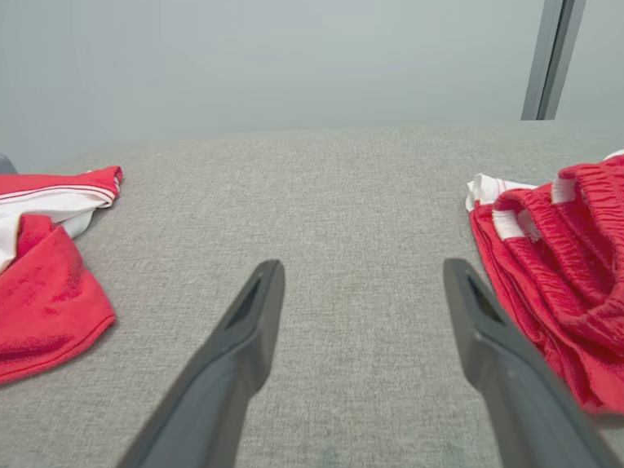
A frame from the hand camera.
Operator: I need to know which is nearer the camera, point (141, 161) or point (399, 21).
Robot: Point (141, 161)
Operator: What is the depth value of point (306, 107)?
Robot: 69.7 cm
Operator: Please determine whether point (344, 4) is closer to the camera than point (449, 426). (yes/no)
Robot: No
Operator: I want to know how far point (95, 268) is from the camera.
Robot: 26.6 cm
